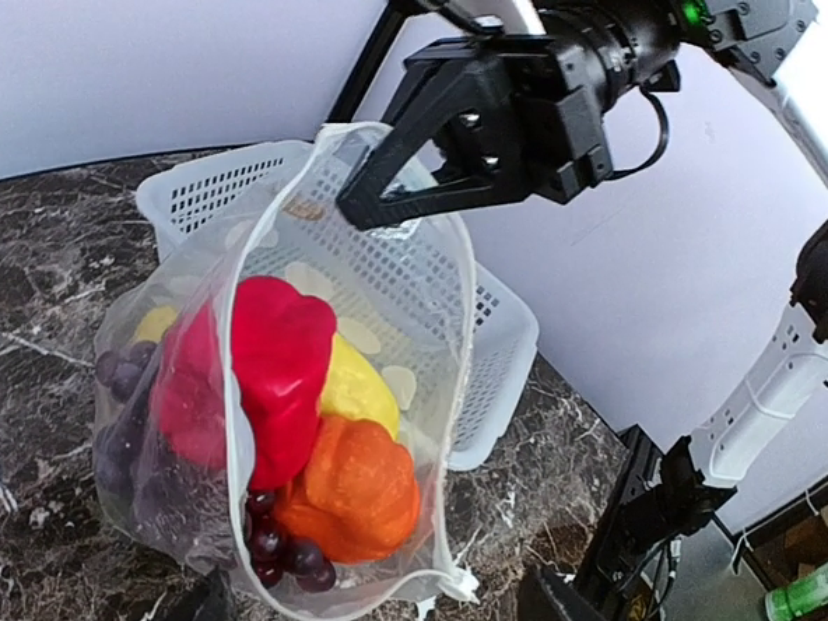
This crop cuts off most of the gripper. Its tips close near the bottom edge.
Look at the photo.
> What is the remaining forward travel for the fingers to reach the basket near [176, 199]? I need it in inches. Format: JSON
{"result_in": 13.5}
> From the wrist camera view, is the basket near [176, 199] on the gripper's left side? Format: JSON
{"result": true}
